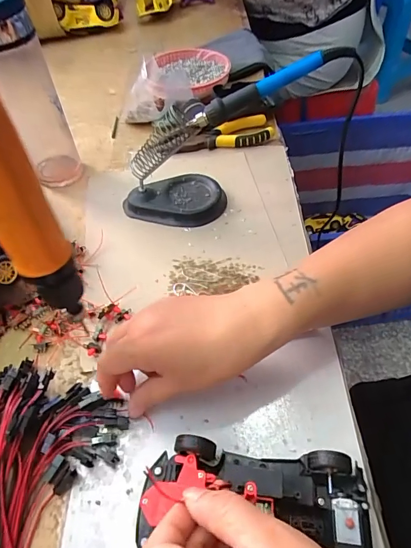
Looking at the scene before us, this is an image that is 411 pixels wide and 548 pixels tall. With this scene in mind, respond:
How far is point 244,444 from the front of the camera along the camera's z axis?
289 millimetres

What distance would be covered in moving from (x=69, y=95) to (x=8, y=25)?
0.283 metres

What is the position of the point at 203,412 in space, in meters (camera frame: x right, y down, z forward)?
(-0.002, 0.110, 0.306)

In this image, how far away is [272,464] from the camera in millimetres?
271

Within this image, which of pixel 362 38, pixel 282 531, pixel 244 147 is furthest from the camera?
pixel 362 38

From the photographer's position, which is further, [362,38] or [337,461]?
[362,38]

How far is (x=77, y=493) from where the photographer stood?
27.5cm

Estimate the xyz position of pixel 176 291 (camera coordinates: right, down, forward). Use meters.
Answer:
(-0.029, 0.018, 0.381)

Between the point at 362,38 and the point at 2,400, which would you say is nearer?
the point at 2,400

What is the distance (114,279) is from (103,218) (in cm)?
10.0

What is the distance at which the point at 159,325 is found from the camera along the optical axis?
0.268m

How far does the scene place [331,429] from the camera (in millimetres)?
295

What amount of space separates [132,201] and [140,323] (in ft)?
0.723

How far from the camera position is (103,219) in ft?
1.492

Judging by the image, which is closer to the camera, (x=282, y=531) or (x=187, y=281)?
(x=282, y=531)

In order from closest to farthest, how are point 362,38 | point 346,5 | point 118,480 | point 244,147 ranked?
point 118,480, point 244,147, point 346,5, point 362,38

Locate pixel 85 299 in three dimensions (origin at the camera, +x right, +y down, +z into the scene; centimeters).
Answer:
(-11.8, 2.5, 37.9)

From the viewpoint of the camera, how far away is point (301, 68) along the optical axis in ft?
1.169

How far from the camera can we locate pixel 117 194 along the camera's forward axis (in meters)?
0.486

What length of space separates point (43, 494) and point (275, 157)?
448 millimetres

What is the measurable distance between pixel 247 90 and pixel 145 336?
253 mm

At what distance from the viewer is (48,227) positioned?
0.661ft

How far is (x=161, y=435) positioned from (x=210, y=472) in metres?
0.053
